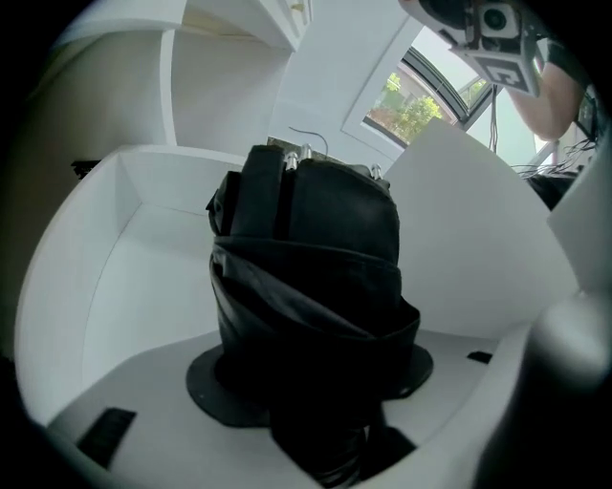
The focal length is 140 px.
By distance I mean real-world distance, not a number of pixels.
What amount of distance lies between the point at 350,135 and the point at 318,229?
1.800m

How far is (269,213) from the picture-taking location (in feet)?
0.313

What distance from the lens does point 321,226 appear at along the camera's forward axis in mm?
96

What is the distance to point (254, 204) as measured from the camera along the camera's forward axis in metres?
0.095

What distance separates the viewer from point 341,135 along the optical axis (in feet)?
4.391

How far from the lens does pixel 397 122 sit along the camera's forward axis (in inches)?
46.49

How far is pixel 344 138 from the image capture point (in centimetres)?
136.9

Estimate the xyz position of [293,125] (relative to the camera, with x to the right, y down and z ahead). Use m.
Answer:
(-0.163, -1.277, 1.259)

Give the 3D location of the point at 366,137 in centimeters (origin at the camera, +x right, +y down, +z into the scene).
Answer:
(65.9, -123.6, 133.7)

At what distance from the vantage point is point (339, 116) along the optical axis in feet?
3.930

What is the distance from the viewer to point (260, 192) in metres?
0.095
